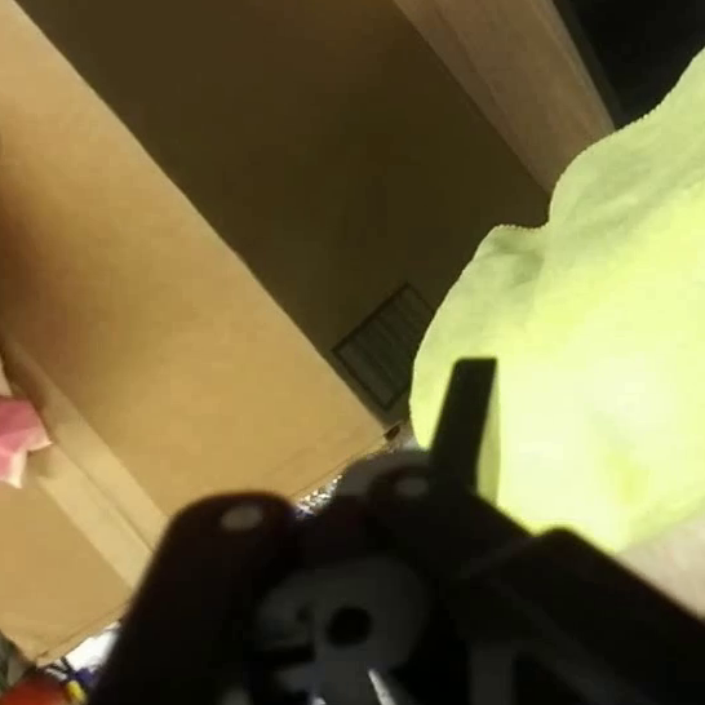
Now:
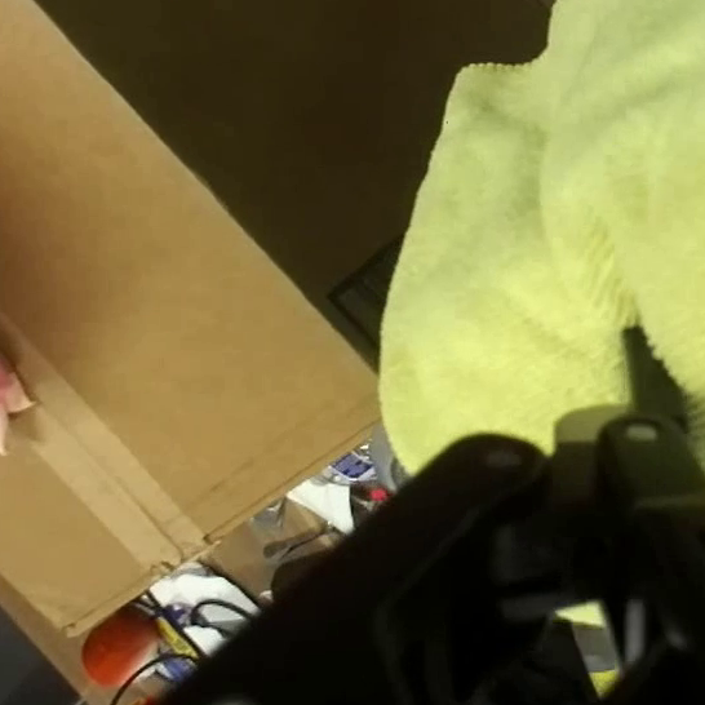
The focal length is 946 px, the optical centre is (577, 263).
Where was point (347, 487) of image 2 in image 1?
hidden
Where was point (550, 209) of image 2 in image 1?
[545, 290]
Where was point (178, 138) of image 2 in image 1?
[223, 227]
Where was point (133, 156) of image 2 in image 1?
[185, 239]
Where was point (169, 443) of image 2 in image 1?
[176, 475]
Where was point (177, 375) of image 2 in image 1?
[194, 415]
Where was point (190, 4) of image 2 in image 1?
[227, 121]
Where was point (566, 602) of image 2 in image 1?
on the gripper
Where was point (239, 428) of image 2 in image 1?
[244, 459]
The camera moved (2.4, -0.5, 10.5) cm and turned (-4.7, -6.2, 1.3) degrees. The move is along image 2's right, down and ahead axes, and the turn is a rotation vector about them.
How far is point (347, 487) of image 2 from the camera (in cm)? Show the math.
Same point in image 1: hidden, so can't triangulate
Depth by eye ≈ 77.1 cm
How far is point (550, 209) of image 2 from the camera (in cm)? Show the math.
Same point in image 1: (545, 290)
Lens distortion: small
Corrected for the turn = (545, 290) rotated by (4.7, 6.2, -1.3) degrees = (647, 212)
Parallax in x = 647 - 550 = 97 px
Pixels from centre = 647 - 577 = 70 px
Depth = (focal length · move right - pixels from centre · move ahead) / parallax = (946 · 2.4 - 70 · 10.5) / 97 = (2270.4 - 735) / 97 = 1535.4 / 97 = 15.8 cm
